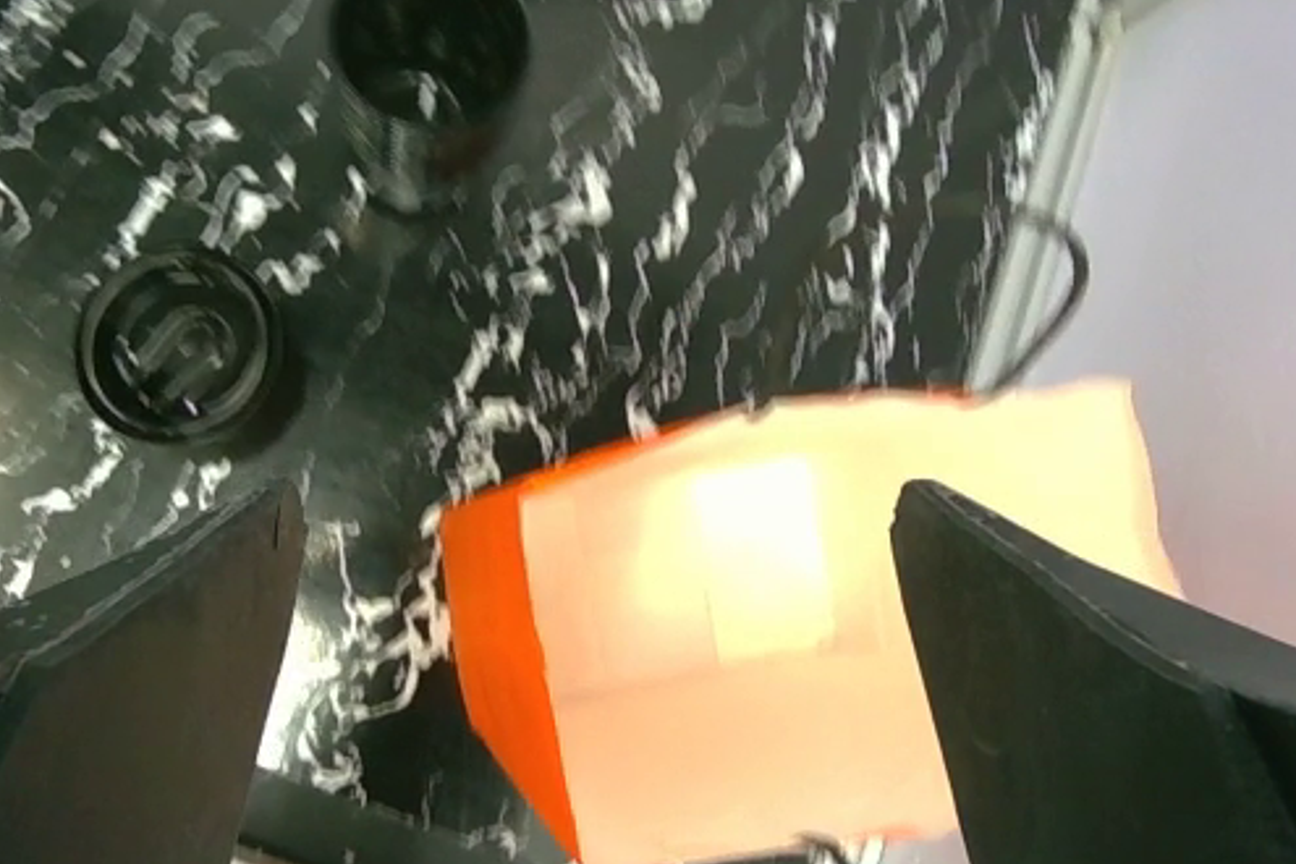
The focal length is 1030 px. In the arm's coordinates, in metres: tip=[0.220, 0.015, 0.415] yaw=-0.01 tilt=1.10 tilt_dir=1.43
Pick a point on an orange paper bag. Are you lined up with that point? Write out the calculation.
Orange paper bag: pixel (687, 663)
Where the gripper would land, going straight down: (416, 555)
Offset right in the image ~ 0.147 m
Offset up in the image ~ -0.058 m
Image right, in the arm's axes = (cos(yaw), sin(yaw)) = (cos(-0.01), sin(-0.01)) = (1.000, -0.010)
Image up, in the arm's axes = (-sin(yaw), cos(yaw)) = (0.010, 1.000)
Move = offset right * image right + offset up * image up = 0.147 * (1.000, -0.010) + (-0.058) * (0.010, 1.000) = (0.146, -0.059) m
Target = tip + move = (0.220, 0.015) + (0.146, -0.059) = (0.366, -0.044) m
Length of the move = sqrt(0.146**2 + (-0.059)**2) = 0.157 m
Lined up (within 0.02 m)? 0.157 >= 0.02, so no
